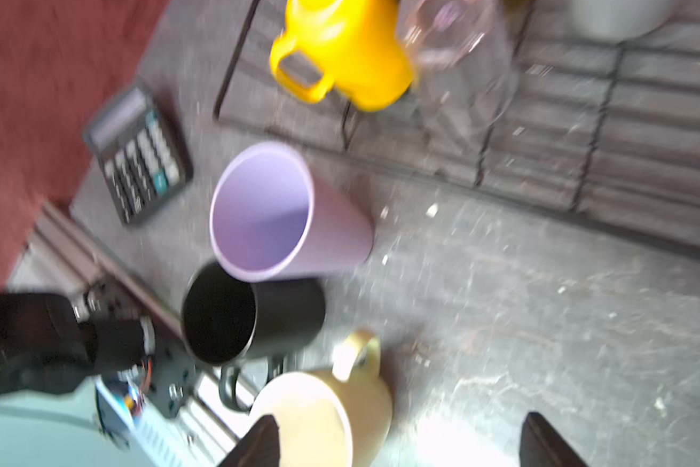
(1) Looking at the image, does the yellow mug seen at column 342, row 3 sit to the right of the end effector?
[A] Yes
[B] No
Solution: [B] No
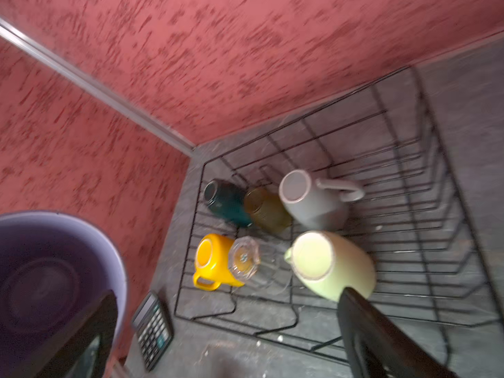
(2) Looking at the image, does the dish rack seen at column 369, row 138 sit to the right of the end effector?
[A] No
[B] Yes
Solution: [B] Yes
